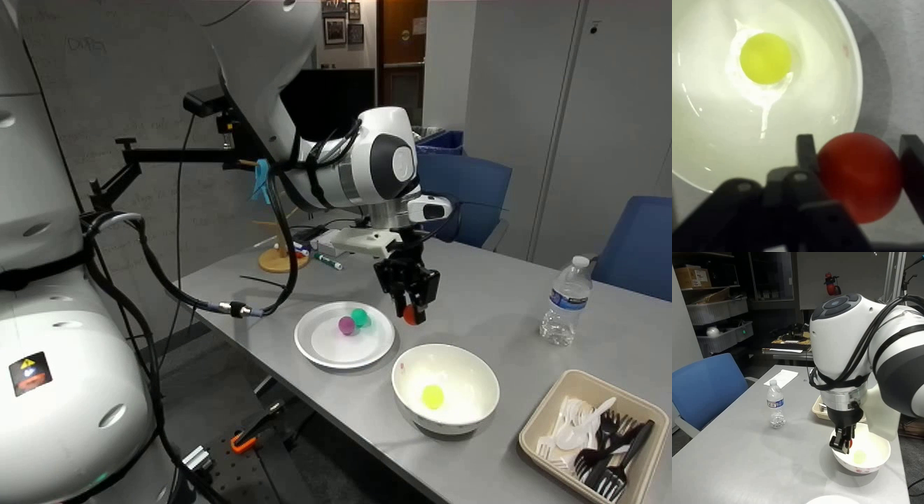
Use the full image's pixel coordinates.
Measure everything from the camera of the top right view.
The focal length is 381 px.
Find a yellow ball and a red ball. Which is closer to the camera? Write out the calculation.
Yellow ball: at (765, 58), depth ≈ 28.7 cm
Red ball: at (861, 182), depth ≈ 15.2 cm
Compare the depths: 15.2 < 28.7
Closer: red ball
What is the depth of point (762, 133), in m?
0.329
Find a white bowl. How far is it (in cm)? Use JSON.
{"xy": [684, 52], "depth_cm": 32.2}
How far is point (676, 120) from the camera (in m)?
0.321
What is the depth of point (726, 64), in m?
0.326
